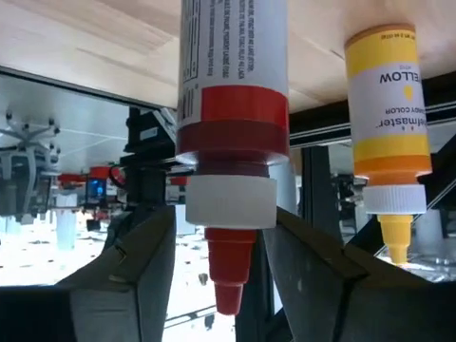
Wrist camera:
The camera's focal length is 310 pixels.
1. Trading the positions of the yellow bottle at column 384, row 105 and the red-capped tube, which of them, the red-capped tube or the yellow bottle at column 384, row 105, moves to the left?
the yellow bottle
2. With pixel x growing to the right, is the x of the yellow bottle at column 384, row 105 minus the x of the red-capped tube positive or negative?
positive
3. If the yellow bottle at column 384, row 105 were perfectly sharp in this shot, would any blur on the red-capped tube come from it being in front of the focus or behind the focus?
in front of the focus
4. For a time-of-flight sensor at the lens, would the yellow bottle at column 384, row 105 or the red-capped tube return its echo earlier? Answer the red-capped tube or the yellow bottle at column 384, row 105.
the red-capped tube
